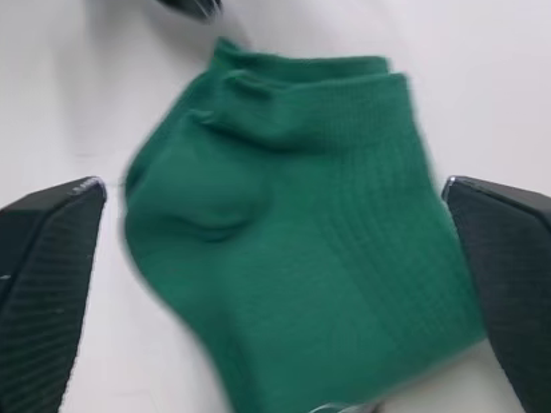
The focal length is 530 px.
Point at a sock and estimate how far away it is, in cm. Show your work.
Position in the image: (290, 226)
Endpoints: (157, 293), (424, 157)
Size in the image = √((424 − 157)² + (293 − 157)²) = 300 px
Actual size ≈ 9.3 cm
Depth = focal length × actual size ÷ size in the image = 530 × 9.3 ÷ 300 = 16.4 cm
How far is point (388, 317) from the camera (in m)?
0.14
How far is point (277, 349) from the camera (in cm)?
14.0
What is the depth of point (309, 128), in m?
0.17
